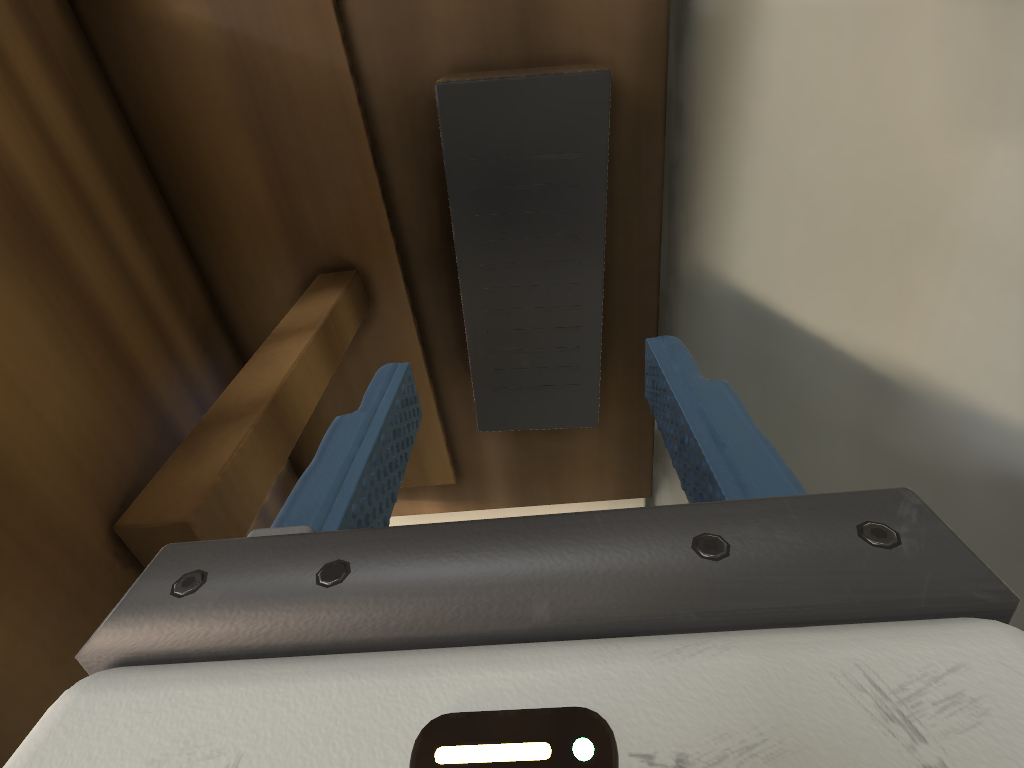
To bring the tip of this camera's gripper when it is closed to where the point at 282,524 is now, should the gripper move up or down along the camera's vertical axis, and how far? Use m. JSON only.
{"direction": "down", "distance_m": 0.029}

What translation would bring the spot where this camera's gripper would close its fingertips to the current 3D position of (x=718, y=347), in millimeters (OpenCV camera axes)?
(77, -13, 47)

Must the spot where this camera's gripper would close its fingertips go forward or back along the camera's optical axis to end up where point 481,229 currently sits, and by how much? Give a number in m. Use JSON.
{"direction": "forward", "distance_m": 0.040}

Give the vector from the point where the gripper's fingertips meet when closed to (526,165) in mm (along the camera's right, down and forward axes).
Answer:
(0, -77, 27)

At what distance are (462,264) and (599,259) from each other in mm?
55

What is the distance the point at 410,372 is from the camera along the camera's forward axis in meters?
0.158

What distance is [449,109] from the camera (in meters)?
0.181

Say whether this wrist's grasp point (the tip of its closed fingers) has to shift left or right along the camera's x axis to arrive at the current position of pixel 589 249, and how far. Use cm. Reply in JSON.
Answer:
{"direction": "right", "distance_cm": 2.5}

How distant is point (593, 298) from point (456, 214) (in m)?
0.065

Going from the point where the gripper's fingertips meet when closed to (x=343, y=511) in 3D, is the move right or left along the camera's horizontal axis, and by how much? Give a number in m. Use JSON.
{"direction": "left", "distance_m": 0.038}

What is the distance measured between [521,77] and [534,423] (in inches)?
5.77

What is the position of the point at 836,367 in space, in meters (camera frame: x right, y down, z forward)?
(0.077, -0.004, 0.124)

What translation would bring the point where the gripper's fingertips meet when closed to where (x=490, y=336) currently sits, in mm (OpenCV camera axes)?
(-15, -19, 67)

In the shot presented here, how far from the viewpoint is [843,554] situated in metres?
0.065

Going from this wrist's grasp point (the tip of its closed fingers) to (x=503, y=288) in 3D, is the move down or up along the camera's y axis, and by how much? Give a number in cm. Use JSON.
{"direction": "up", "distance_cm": 3.8}

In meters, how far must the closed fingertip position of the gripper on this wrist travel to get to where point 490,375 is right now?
0.080

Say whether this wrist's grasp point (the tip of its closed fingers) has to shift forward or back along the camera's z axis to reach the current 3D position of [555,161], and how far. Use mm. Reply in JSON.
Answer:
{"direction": "forward", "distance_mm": 26}

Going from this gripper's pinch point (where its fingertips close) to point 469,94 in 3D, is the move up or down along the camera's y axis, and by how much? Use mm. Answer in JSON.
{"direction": "up", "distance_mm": 96}

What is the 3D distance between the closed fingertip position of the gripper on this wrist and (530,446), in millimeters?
159

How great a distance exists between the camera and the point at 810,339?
136 millimetres
